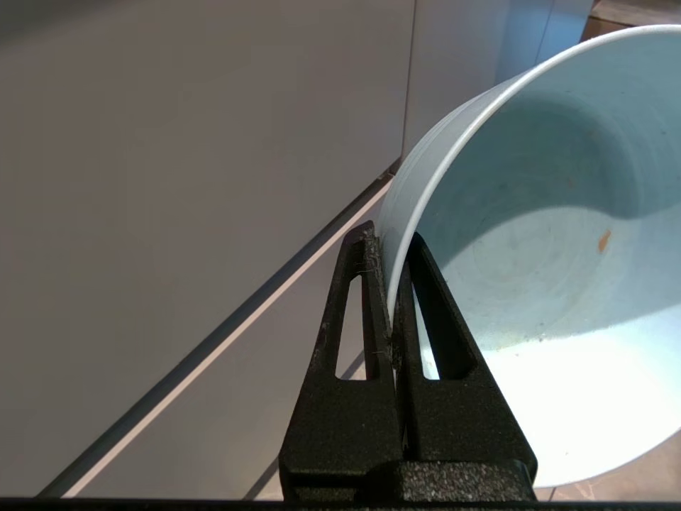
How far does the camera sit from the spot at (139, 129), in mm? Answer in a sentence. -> Seen from the camera, the spot at (139, 129) lies at a depth of 258 mm.
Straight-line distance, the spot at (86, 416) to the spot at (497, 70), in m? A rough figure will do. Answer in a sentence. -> The segment joining the spot at (86, 416) and the spot at (497, 70) has a length of 0.69 m.
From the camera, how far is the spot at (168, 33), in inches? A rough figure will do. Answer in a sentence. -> The spot at (168, 33) has a depth from the camera of 10 in.
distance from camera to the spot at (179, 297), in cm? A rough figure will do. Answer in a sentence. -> In this image, the depth of the spot at (179, 297) is roughly 34 cm.
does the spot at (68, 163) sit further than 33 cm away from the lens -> no
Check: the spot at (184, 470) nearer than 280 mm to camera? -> no
